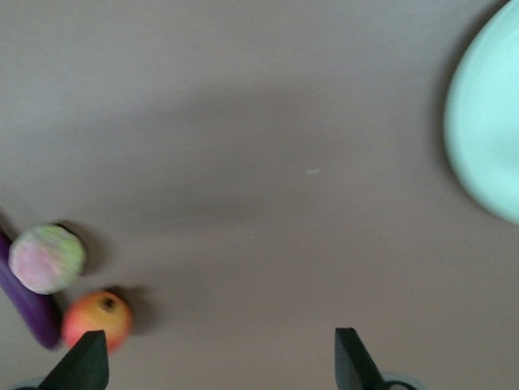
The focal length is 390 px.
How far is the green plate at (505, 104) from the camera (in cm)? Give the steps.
Real size ~ 18.7 cm
Edges: (504, 7), (504, 217)
Size in pixels = 217 - 7 = 210 px
Distance from the camera = focal length * real size / size in pixels = 390 * 18.7 / 210 = 34.7 cm
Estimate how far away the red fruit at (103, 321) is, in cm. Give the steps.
Real size ~ 7.7 cm
Edges: (65, 316), (131, 325)
Size in pixels = sqrt((131 - 65)**2 + (325 - 316)**2) = 67 px
Distance from the camera = focal length * real size / size in pixels = 390 * 7.7 / 67 = 44.8 cm
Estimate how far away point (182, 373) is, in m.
0.525
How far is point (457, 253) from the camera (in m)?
0.406
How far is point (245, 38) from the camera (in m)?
0.375
